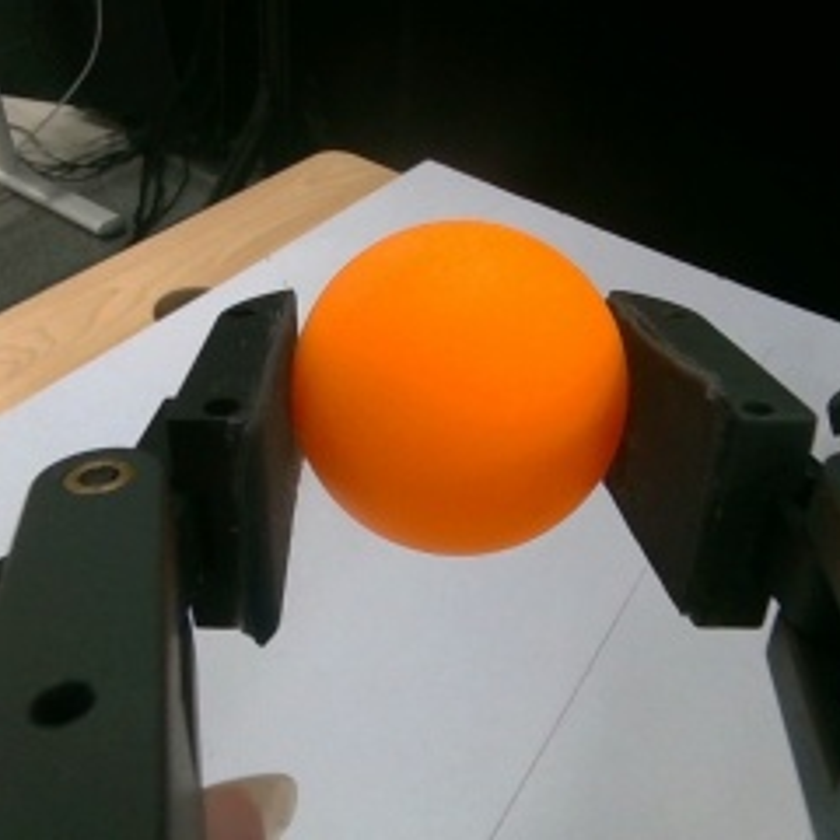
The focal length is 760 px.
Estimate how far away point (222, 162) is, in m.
1.897
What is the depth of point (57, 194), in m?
1.839
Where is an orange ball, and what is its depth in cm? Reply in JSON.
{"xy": [460, 376], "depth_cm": 9.3}
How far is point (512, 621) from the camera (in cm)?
32.2
